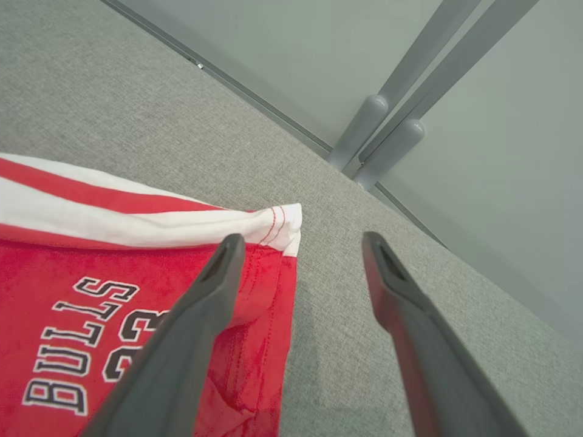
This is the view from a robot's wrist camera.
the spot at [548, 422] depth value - 20.9 centimeters
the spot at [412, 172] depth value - 54.0 centimeters
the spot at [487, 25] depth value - 32.7 centimeters
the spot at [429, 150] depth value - 48.8 centimeters
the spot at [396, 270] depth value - 8.7 centimeters
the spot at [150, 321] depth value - 14.2 centimeters
